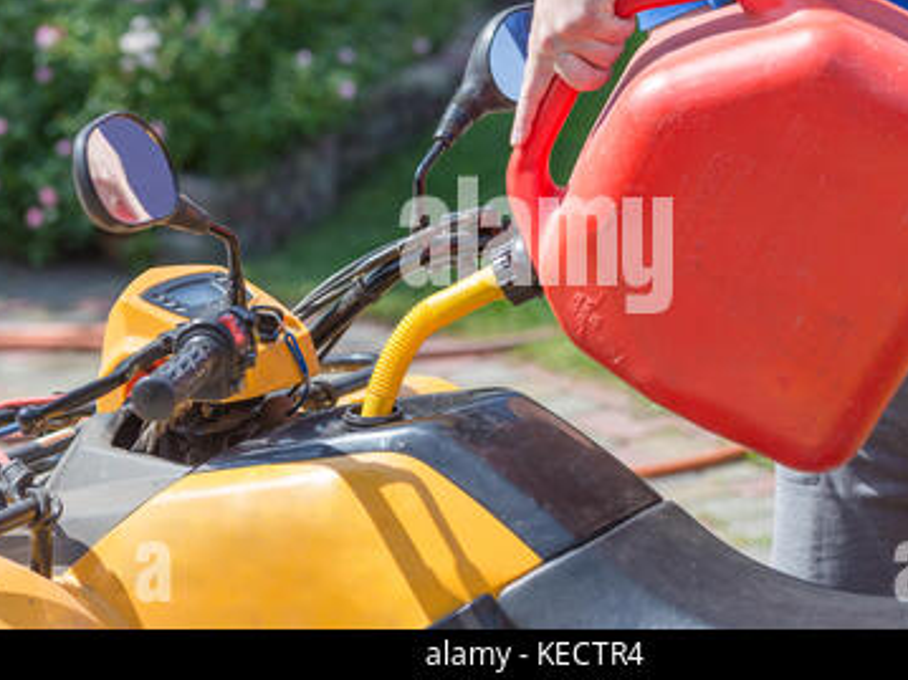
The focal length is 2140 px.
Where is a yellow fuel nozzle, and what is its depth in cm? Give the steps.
Location: (421, 332)
Opposite edges: (362, 413), (489, 269)
Size in the image = √((489 − 362)² + (413 − 269)²) = 192 px
Physical size ≈ 14.1 cm
Distance from the camera = focal length × physical size / size in the image = 2140 × 14.1 / 192 = 157.2 cm
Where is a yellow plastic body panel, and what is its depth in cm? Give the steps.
Location: (299, 549)
Opposite edges: (61, 580), (517, 539)
Size in the image = √((517 − 61)² + (580 − 539)²) = 458 px
Physical size ≈ 32.1 cm
Distance from the camera = focal length × physical size / size in the image = 2140 × 32.1 / 458 = 150.0 cm
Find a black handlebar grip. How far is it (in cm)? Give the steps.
Location: (180, 377)
Opposite edges: (137, 413), (223, 342)
Size in the image = √((223 − 137)² + (413 − 342)²) = 112 px
Physical size ≈ 8.1 cm
Distance from the camera = focal length × physical size / size in the image = 2140 × 8.1 / 112 = 154.8 cm
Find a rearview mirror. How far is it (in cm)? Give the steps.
Location: (481, 87)
Opposite edges: (416, 226), (529, 6)
Size in the image = √((529 − 416)² + (226 − 6)²) = 247 px
Physical size ≈ 20.2 cm
Distance from the camera = focal length × physical size / size in the image = 2140 × 20.2 / 247 = 175.0 cm
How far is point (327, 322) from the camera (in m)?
1.816
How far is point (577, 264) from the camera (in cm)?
144.7
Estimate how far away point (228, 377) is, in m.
1.626
